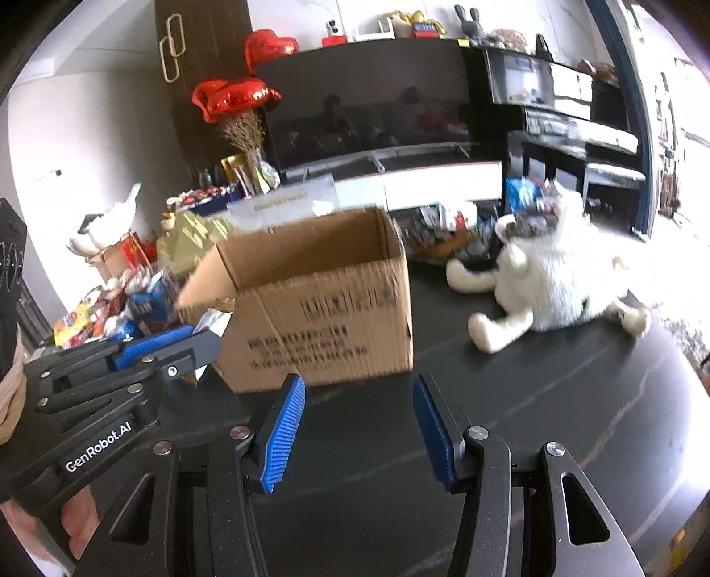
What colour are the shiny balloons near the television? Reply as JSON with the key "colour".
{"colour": "red"}
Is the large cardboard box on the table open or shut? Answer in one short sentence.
The large cardboard box is open.
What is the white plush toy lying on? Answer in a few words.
the dark table
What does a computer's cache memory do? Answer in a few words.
stores frequently used data for quick access
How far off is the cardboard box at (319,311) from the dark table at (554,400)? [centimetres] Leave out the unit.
27.4
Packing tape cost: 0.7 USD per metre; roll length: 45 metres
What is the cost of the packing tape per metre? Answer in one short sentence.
The packing tape costs 0.7 USD per metre.
